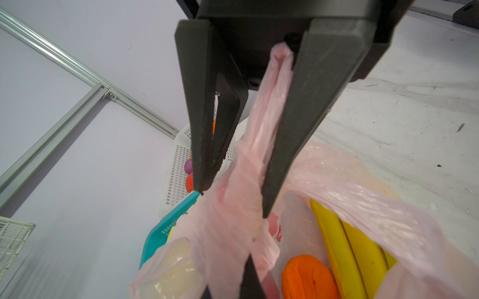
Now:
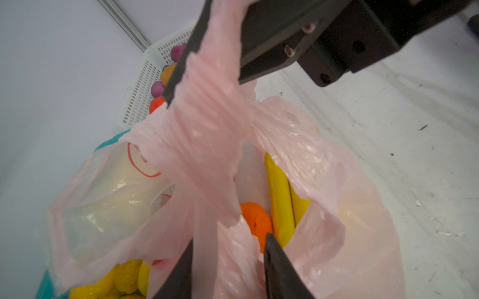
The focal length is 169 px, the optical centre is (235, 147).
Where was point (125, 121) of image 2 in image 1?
[168, 202]
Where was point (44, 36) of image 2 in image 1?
[106, 155]
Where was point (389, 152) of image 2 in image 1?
[434, 163]
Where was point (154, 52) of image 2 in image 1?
[182, 137]
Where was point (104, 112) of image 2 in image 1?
[151, 199]
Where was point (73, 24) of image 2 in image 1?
[123, 139]
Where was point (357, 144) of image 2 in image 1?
[393, 165]
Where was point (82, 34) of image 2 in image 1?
[129, 144]
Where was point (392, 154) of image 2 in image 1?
[439, 165]
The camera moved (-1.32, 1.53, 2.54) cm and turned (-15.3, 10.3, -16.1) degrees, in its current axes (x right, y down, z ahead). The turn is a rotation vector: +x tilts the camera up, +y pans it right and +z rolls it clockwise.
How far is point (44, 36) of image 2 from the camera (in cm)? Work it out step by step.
In image 1: (106, 155)
Lens distortion: small, but non-square pixels can throw off triangulation
Depth by eye ≈ 35.6 cm
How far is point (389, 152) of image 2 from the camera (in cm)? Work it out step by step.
In image 1: (434, 163)
Lens distortion: small
Without the rotation = (434, 163) rotated by (15.3, -10.3, 16.1) degrees = (366, 160)
Shift in x = 366 - 389 = -23 px
Pixels from centre = 366 - 235 = 131 px
Depth = (focal length * move right - pixels from centre * move ahead) / shift = (169 * (-1.32) - 131 * 2.54) / (-23) = (-223.08 - 332.74) / (-23) = -555.82 / (-23) = 24.2 cm
